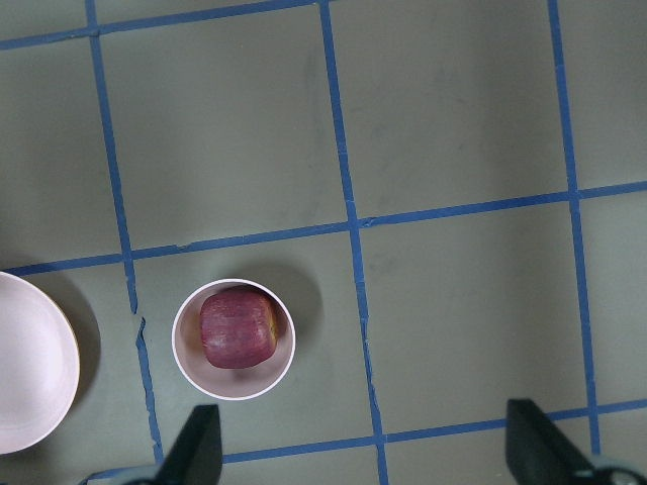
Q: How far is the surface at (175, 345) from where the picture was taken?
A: In camera coordinates, the surface at (175, 345) has a depth of 18.6 inches.
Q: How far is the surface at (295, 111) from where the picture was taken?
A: In camera coordinates, the surface at (295, 111) has a depth of 19.4 inches.
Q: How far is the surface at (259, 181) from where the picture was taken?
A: In camera coordinates, the surface at (259, 181) has a depth of 19.7 inches.
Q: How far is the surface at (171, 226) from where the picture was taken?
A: In camera coordinates, the surface at (171, 226) has a depth of 19.8 inches.
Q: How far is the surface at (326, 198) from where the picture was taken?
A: In camera coordinates, the surface at (326, 198) has a depth of 19.7 inches.
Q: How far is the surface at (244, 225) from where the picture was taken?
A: In camera coordinates, the surface at (244, 225) has a depth of 19.9 inches.
